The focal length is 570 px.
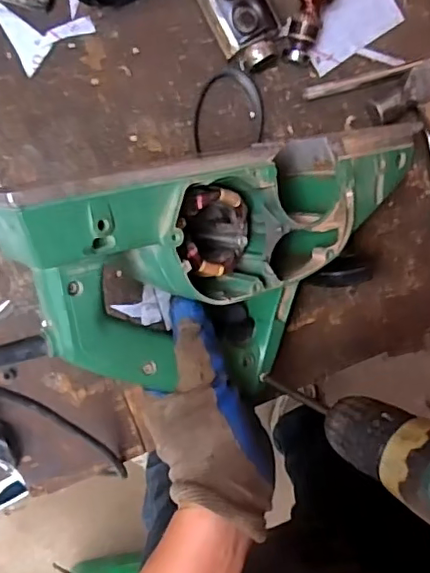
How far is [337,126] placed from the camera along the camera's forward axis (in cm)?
48.2

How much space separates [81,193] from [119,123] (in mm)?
184

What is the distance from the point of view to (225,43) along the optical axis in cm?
43.9

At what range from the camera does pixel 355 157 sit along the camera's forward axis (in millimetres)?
385

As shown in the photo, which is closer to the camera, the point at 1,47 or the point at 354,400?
the point at 354,400

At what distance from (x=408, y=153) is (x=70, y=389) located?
30.3 centimetres

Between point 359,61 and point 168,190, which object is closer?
point 168,190

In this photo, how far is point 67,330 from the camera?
0.315 m

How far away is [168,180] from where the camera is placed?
311mm

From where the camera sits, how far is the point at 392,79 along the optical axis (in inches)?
18.87

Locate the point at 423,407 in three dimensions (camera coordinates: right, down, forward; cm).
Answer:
(48.7, 28.6, 134.4)

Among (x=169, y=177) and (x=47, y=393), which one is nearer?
(x=169, y=177)

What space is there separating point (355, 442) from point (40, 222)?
0.201m

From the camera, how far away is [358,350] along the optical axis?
0.478m

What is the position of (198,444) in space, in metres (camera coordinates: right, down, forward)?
(-0.010, 0.094, 0.331)

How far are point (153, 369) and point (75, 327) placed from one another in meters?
0.060

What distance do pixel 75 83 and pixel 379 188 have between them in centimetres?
23.8

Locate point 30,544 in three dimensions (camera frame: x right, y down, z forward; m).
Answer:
(-0.411, 0.573, 1.198)

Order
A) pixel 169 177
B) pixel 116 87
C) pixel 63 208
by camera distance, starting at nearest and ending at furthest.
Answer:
pixel 63 208 → pixel 169 177 → pixel 116 87

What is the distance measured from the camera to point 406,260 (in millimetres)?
487

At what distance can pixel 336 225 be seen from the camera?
382 mm

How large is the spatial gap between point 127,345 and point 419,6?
14.49 inches

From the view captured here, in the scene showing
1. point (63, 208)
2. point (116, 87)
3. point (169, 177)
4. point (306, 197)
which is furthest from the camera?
point (116, 87)
